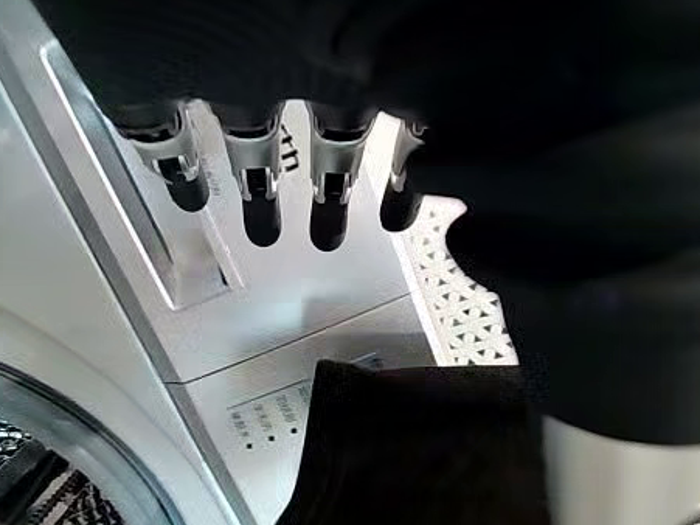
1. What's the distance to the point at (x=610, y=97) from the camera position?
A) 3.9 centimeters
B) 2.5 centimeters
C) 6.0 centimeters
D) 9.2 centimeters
C
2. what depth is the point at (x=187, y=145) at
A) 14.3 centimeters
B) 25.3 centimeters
A
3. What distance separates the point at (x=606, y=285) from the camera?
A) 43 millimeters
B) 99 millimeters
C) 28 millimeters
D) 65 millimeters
D
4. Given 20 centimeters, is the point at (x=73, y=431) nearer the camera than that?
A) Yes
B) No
B
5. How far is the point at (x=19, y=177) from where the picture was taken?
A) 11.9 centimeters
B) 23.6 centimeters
B
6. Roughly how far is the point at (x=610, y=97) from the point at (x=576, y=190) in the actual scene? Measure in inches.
0.4 inches
